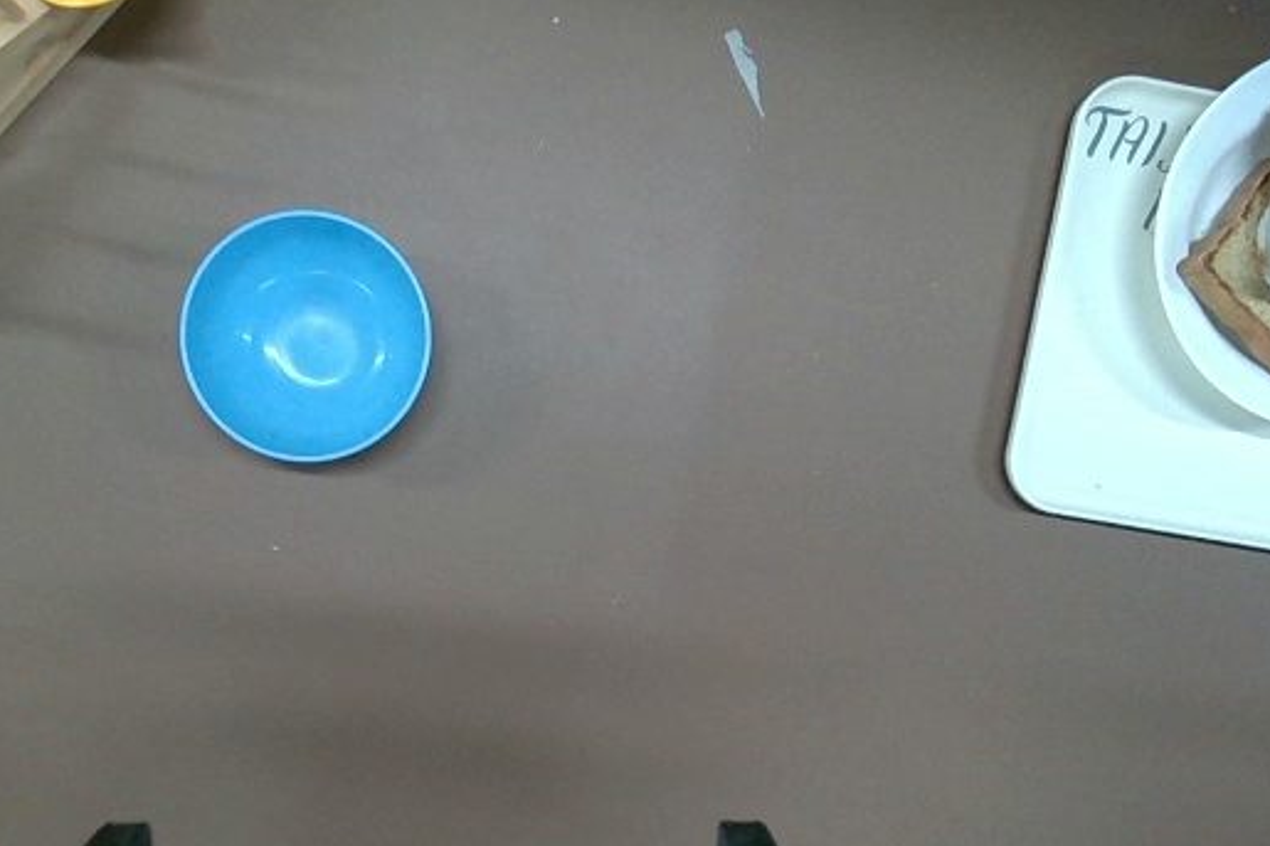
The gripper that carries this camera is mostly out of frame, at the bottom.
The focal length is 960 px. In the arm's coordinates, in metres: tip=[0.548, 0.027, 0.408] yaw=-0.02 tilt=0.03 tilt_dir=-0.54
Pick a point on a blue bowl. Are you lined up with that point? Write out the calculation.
Blue bowl: pixel (307, 316)
Going straight down, the gripper lands at: (466, 515)
Error right in the image ≈ -0.089 m
Error up in the image ≈ 0.119 m
Image right, in the arm's axes = (cos(yaw), sin(yaw)) = (cos(-0.02), sin(-0.02)) = (1.000, -0.020)
Image up, in the arm's axes = (-sin(yaw), cos(yaw)) = (0.020, 1.000)
Move = error right × image right + error up × image up = -0.089 × (1.000, -0.020) + 0.119 × (0.020, 1.000) = (-0.087, 0.121) m
Target = tip + move = (0.548, 0.027) + (-0.087, 0.121) = (0.461, 0.148) m
Distance to move = √((-0.087)² + 0.121²) = 0.149 m
Lined up (within 0.02 m)? 0.149 ≥ 0.02, so no
